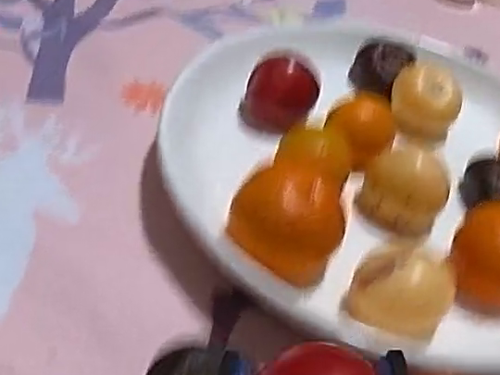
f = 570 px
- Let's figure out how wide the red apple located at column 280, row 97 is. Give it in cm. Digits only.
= 3.7
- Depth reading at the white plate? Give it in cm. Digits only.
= 27.4
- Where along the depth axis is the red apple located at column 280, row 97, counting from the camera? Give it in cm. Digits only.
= 29.0
